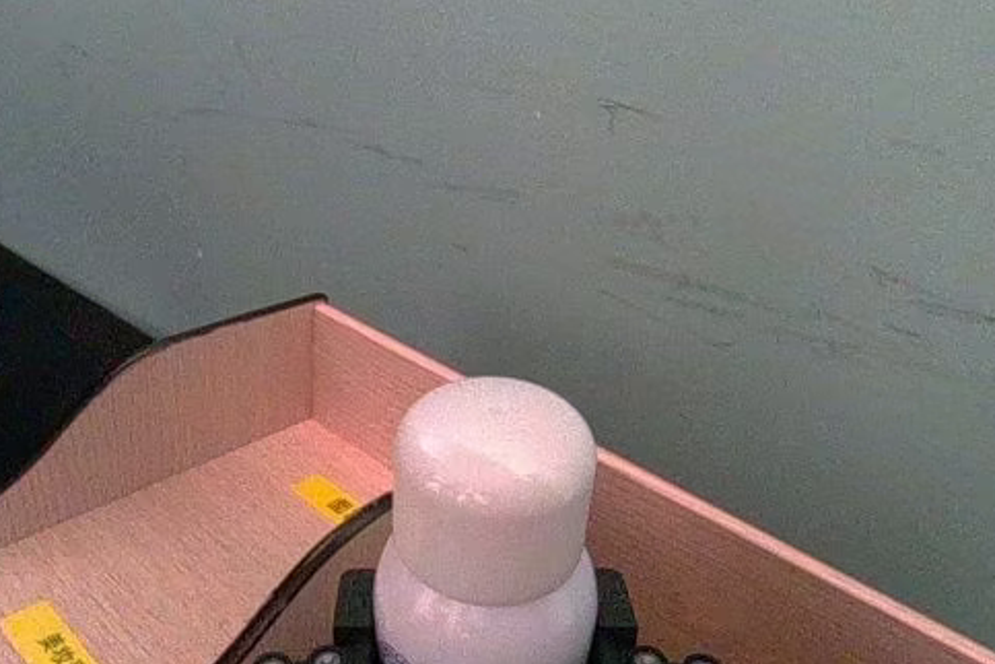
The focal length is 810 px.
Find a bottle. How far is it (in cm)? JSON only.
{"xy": [483, 574], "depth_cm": 13.1}
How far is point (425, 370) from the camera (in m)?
0.289
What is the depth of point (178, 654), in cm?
23.1
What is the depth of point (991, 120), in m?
0.235
